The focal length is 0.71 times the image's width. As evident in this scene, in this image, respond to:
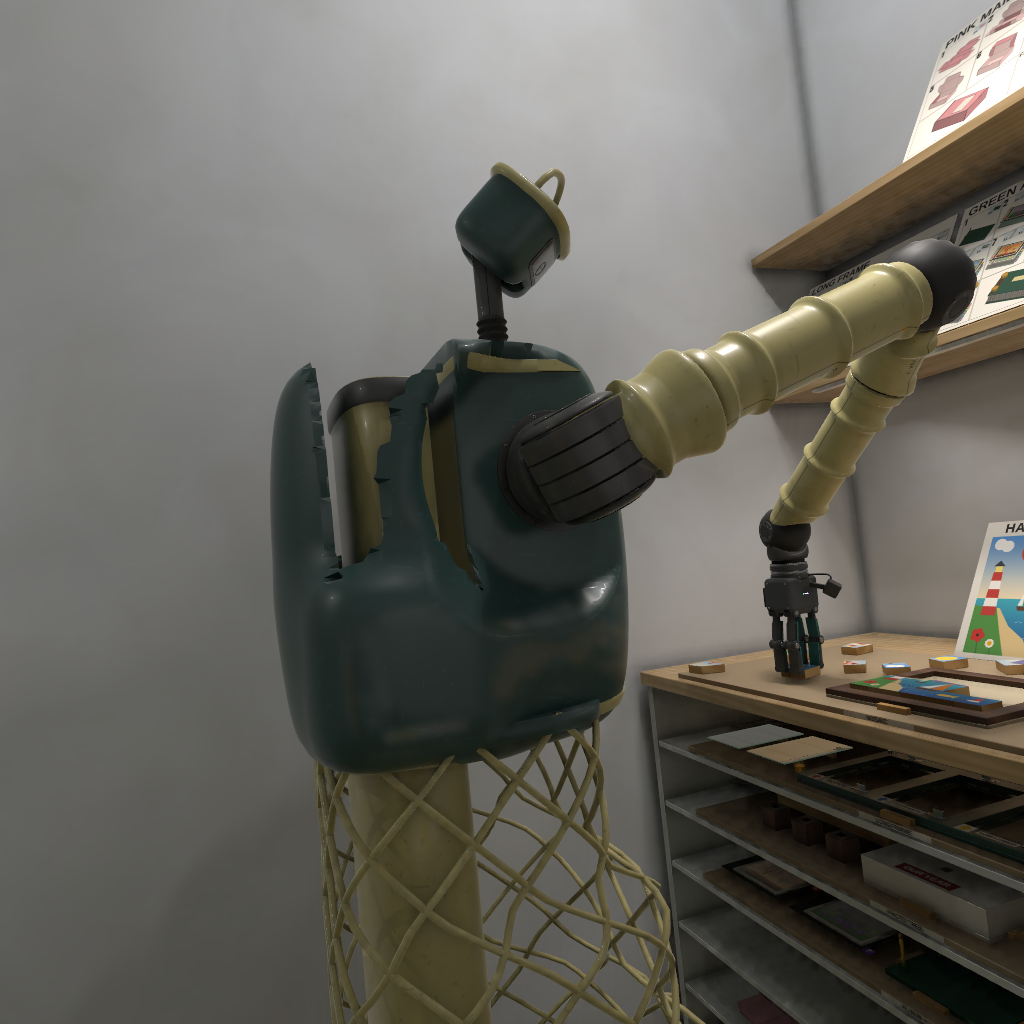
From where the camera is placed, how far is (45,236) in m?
1.303

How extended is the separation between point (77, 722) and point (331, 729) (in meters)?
0.750

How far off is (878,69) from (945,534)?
3.538 ft

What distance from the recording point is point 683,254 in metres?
1.755

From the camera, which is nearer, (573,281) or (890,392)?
(890,392)

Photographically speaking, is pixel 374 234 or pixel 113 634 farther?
pixel 374 234

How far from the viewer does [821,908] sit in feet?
4.110

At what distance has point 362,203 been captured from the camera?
1.501 metres

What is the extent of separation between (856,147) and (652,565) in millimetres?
1129

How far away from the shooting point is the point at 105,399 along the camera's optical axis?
1.312m

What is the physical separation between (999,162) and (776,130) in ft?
2.096

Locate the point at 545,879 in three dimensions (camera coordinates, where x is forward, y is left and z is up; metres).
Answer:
(1.507, -0.068, -0.751)

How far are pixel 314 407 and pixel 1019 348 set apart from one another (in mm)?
1362

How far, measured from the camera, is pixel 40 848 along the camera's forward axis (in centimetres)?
122.1

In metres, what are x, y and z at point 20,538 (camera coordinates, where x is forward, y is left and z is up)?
(1.250, 0.833, -0.045)

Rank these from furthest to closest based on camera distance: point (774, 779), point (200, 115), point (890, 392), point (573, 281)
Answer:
point (573, 281), point (200, 115), point (774, 779), point (890, 392)

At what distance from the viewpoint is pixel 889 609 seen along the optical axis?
70.29 inches

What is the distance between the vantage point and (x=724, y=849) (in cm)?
158.3

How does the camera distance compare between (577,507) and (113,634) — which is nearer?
(577,507)

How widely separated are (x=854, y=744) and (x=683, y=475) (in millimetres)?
659

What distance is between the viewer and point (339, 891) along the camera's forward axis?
0.825 m

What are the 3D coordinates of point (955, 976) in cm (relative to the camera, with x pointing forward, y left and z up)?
(104.6, -62.9, -65.9)

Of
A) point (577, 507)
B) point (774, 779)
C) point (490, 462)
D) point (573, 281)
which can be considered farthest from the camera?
point (573, 281)
